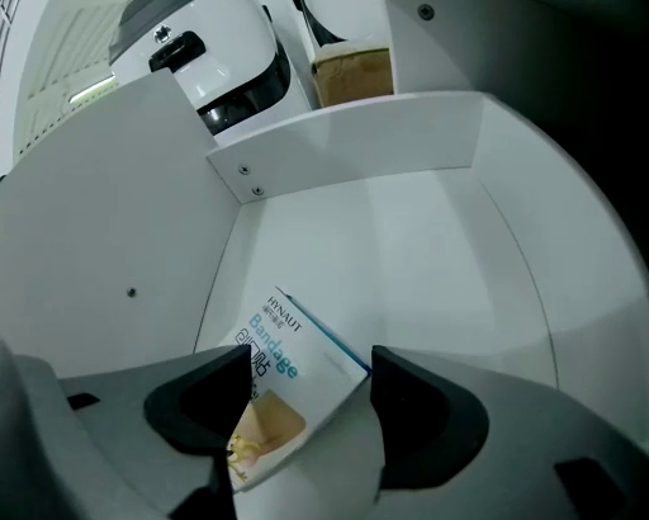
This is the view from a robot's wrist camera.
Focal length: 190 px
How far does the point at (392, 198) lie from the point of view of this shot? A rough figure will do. 18cm.
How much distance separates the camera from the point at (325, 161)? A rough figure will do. 18cm.
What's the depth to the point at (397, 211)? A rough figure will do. 17cm.
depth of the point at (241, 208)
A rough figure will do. 23cm.
